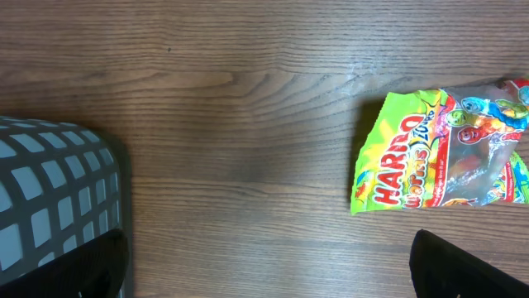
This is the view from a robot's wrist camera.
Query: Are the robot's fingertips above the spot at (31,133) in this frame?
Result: no
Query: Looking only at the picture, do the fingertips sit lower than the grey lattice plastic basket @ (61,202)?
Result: yes
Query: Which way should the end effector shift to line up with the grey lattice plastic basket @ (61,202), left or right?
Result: left
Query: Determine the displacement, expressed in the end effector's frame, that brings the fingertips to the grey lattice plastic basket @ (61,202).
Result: 150 mm to the left, 49 mm down, 88 mm forward
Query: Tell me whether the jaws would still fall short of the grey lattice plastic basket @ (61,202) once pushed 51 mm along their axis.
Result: yes
